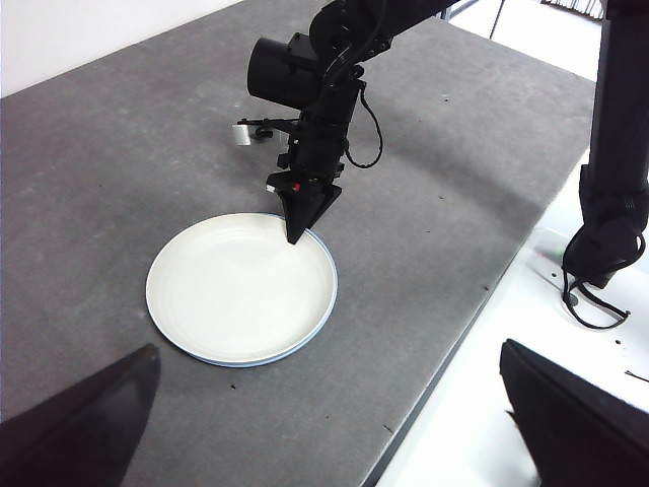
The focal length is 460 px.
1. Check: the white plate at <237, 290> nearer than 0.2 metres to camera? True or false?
false
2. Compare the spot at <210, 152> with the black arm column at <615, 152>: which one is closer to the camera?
black arm column at <615, 152>
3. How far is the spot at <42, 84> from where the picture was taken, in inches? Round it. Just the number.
30
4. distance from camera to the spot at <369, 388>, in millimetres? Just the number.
477
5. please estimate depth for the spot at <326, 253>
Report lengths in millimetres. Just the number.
567
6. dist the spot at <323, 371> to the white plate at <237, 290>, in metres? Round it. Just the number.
0.14
